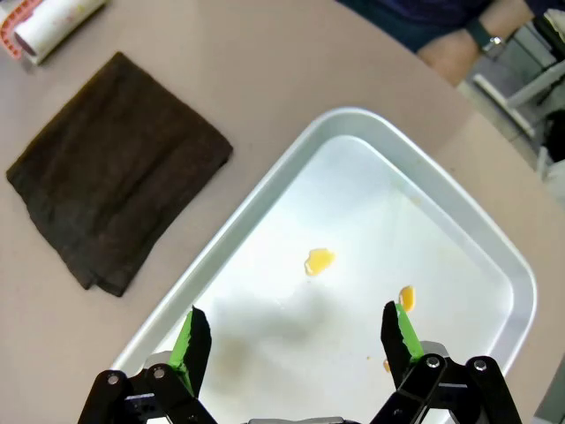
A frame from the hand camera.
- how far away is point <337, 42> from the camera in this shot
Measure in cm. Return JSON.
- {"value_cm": 29.8}
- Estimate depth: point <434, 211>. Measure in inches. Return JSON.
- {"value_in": 10.9}
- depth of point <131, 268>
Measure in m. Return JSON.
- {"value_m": 0.230}
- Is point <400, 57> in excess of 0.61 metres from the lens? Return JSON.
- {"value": false}
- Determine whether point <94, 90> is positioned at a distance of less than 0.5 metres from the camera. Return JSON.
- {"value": true}
